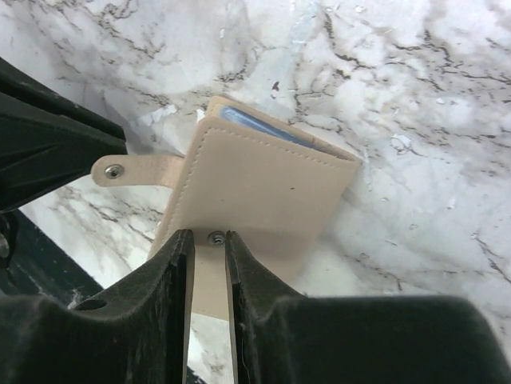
what's the side-to-side gap from the fingers to the card holder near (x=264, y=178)
Round it. Tell me briefly.
Roughly 2 cm to the right.
